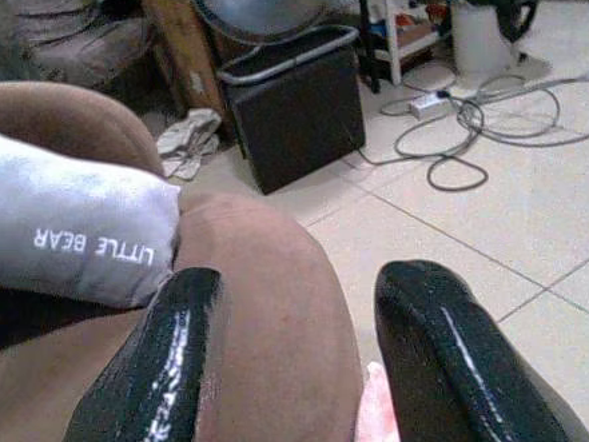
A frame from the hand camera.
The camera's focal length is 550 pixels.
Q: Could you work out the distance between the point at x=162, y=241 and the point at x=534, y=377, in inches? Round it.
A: 26
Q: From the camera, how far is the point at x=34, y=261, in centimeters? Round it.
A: 64
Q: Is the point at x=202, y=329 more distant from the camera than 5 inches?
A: no
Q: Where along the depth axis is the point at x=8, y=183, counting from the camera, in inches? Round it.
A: 26
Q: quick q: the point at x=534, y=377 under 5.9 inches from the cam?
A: yes
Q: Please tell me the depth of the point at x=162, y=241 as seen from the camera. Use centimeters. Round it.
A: 70
